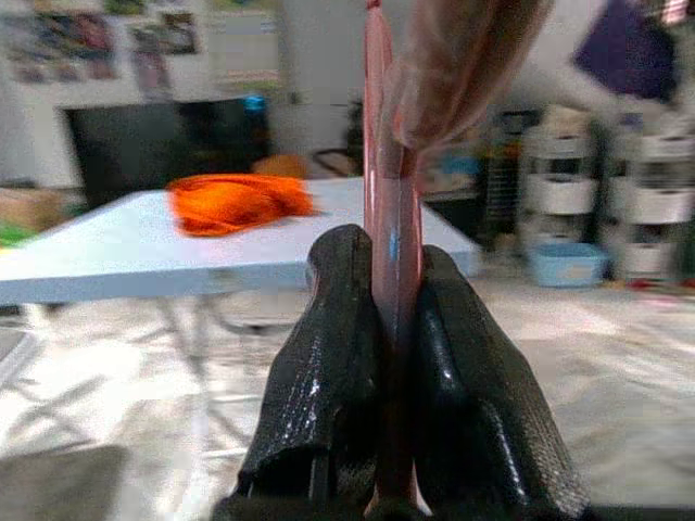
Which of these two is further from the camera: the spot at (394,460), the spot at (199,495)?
The spot at (199,495).
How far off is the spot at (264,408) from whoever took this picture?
6.1 cm.
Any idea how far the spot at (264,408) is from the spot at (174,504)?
128.1 cm.
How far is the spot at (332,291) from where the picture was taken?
7.1 cm.
